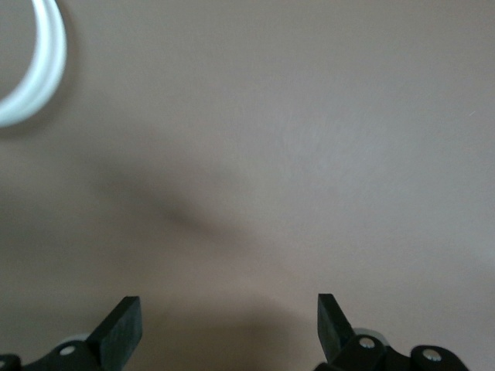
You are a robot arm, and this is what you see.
| gripper tip distance to the white curved strip | 9.6 inches |
